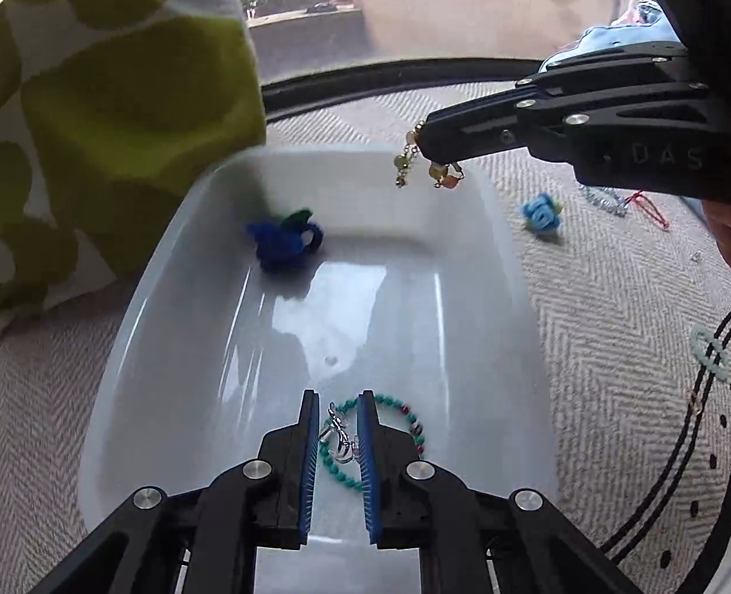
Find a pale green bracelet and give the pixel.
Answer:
(709, 350)

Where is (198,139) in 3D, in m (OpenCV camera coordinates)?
(-0.123, -0.120, 0.228)

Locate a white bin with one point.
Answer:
(197, 307)

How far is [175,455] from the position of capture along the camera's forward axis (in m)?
0.167

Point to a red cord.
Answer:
[651,211]

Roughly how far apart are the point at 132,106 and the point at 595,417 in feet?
1.319

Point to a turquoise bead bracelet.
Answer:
(394, 417)

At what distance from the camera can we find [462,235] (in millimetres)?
242

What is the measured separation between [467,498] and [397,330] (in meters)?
0.173

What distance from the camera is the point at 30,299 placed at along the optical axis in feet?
0.740

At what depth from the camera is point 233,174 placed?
0.246m

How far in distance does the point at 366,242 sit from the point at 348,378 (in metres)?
0.117

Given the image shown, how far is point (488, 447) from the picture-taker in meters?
0.162

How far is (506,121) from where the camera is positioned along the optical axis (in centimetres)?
10.1

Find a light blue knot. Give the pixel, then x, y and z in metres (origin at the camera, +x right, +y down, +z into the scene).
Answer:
[542, 214], at (0.159, -0.074, 0.286)

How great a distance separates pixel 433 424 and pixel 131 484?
172 mm

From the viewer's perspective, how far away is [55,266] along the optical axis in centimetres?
22.2

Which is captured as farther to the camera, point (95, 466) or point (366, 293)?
point (366, 293)

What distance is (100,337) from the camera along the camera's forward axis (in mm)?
232

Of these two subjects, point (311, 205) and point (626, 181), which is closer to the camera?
point (626, 181)

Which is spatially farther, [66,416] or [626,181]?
[66,416]

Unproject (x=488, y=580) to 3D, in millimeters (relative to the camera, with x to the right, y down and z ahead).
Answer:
(22, 47, 43)
